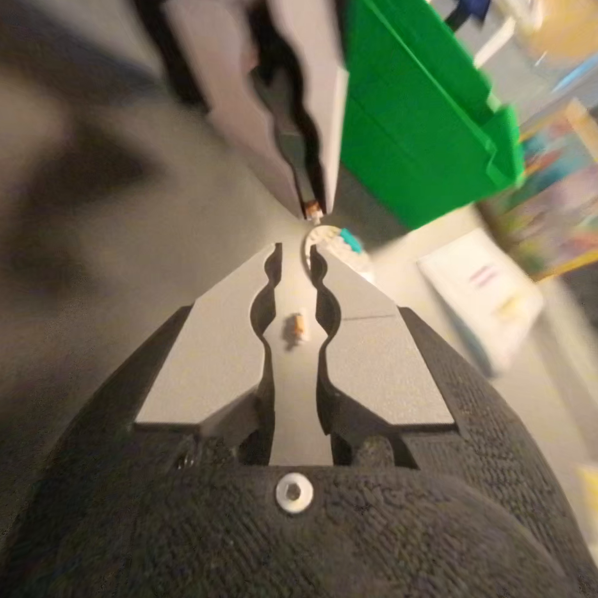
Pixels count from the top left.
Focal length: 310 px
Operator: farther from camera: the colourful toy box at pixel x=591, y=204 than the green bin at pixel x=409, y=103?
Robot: Yes
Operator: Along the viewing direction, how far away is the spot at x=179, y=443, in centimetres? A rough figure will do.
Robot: Approximately 6 centimetres
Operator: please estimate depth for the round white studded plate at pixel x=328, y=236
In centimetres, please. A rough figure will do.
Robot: Approximately 24 centimetres
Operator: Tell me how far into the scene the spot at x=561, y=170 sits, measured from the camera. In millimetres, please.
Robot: Approximately 394 millimetres
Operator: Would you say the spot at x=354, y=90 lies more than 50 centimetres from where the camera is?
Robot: No
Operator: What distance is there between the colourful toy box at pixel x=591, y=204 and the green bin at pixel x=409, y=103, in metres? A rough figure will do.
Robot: Approximately 0.31 metres
